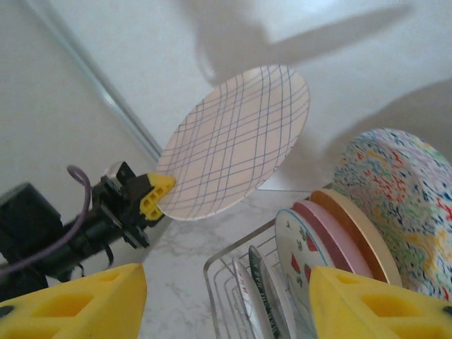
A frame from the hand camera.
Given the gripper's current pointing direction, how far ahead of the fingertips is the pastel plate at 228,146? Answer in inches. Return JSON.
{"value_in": 10.7}

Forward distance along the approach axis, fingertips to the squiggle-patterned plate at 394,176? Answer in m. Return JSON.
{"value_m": 0.270}

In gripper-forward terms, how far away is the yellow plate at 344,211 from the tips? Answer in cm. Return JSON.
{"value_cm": 22.1}

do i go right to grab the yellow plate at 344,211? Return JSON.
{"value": true}

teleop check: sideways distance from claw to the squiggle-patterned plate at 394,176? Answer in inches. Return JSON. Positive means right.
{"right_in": 8.9}

